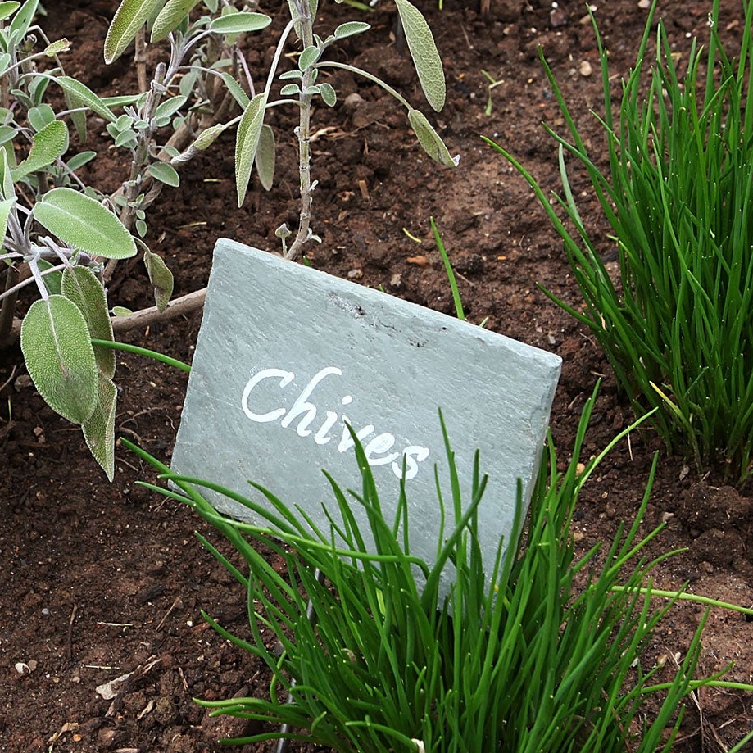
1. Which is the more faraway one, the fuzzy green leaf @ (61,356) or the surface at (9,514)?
Probably the surface at (9,514).
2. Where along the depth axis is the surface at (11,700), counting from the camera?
It's 78.2 centimeters away.
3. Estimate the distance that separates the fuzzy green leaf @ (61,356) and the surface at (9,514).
Best guess: 17.3 centimeters.
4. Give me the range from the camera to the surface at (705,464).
It's about 81.1 centimeters away.
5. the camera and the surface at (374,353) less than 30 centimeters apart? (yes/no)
No
